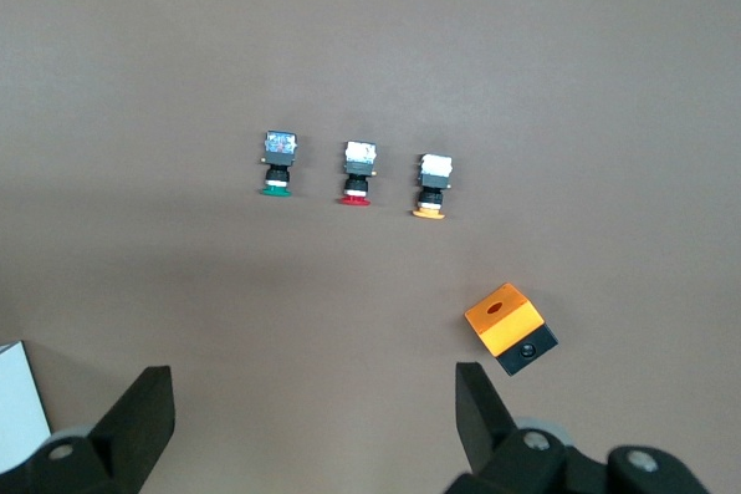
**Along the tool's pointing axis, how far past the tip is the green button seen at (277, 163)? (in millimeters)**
424 millimeters or so.

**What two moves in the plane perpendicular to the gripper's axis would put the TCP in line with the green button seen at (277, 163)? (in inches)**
Move the gripper 2.6 inches to the left and 2.0 inches up.

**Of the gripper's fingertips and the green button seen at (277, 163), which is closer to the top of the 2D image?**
The green button seen at (277, 163) is closer to the top edge than the gripper's fingertips.

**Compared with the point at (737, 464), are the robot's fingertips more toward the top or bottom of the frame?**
The robot's fingertips are nearer the top of the frame than the point at (737, 464).

